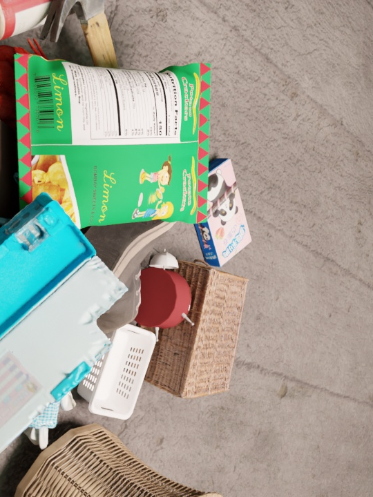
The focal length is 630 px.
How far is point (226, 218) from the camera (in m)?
0.996
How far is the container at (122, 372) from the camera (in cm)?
89.6
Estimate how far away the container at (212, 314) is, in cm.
94.6
